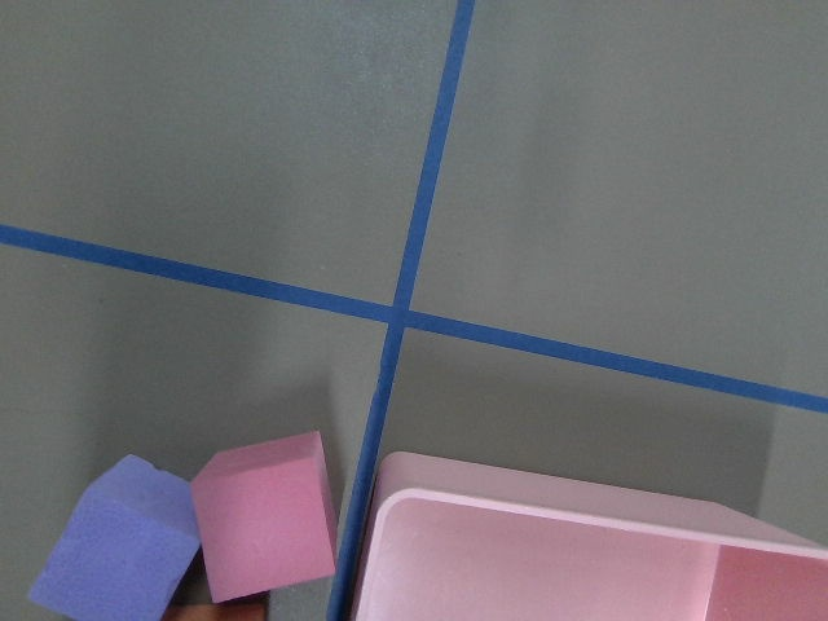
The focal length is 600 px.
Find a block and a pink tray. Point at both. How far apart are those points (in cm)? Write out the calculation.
Block: at (124, 550), depth ≈ 28.2 cm
Pink tray: at (475, 542), depth ≈ 36.0 cm
Gap in the image plane ≈ 17.6 cm
Depth gap = 36.0 − 28.2 = 7.8 cm
Total distance = √(gap in the image plane² + depth gap²) = √(17.6² + 7.8²) = 19.3 cm
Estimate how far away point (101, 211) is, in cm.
33.2
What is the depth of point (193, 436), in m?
0.341
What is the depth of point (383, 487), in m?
0.287
